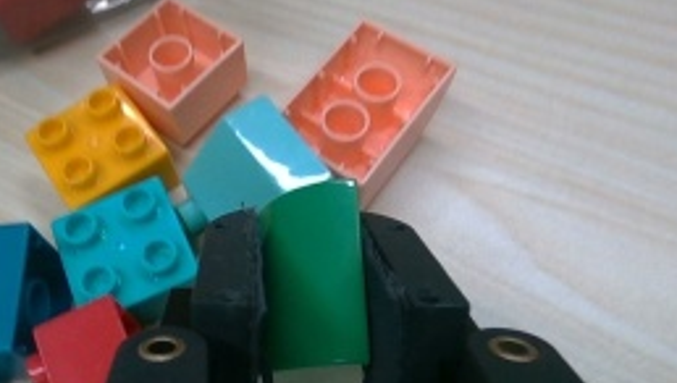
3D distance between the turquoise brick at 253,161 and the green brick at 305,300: 60 millimeters
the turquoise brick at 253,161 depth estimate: 140 millimeters
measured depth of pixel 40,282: 132 millimeters
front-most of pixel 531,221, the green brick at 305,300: the green brick at 305,300
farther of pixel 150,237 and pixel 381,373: pixel 150,237
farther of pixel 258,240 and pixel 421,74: pixel 421,74
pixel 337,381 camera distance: 90 millimeters
